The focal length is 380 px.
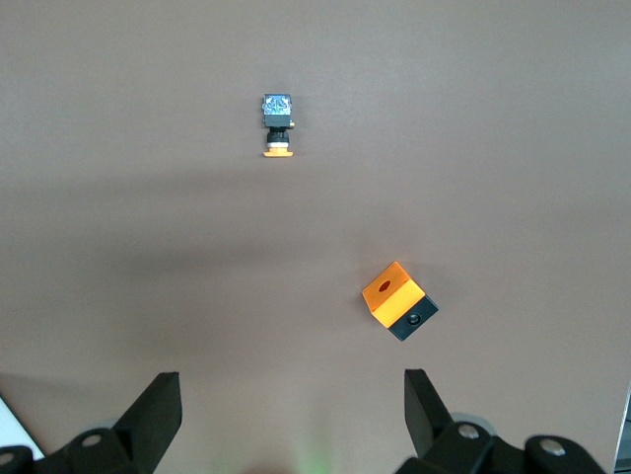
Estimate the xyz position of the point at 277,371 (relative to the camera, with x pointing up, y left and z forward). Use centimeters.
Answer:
(-21.5, 6.5, 61.6)

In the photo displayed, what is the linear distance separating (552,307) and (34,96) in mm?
811

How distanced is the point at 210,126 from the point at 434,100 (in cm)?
30.2

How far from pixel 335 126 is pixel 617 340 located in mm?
603

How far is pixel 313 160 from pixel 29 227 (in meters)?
0.403

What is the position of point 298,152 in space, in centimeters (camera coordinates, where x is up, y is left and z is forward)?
(11.7, 2.7, 52.1)

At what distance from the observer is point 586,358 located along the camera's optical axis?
0.655m

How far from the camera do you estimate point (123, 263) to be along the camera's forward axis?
54.6 cm

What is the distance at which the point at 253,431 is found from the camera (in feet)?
2.117

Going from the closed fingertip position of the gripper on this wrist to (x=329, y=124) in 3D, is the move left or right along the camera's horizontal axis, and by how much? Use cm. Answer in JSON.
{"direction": "right", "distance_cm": 2.7}

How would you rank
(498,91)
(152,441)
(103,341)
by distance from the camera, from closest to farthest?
1. (152,441)
2. (498,91)
3. (103,341)

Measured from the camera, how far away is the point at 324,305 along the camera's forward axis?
0.589 m

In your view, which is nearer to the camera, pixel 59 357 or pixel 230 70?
pixel 230 70

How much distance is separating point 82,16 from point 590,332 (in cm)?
87.8

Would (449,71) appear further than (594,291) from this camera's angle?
No

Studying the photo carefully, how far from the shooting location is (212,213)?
1.758 ft

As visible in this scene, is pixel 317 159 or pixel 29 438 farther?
pixel 29 438

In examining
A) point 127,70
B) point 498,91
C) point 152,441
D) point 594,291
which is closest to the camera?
point 152,441

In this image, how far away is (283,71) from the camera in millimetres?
491

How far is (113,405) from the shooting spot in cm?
61.0

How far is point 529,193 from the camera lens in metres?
0.562

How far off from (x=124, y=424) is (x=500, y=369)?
67.1 centimetres

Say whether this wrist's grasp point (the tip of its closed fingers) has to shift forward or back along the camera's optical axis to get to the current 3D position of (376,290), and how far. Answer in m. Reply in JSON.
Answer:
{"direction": "forward", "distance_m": 0.392}

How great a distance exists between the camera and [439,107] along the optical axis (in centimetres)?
51.7

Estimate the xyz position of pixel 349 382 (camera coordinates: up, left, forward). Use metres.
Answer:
(-0.239, -0.053, 0.632)

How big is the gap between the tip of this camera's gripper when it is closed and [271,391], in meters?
0.504

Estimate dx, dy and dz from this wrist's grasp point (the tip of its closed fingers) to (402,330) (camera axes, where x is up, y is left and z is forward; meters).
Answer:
(-0.067, -0.128, 0.363)
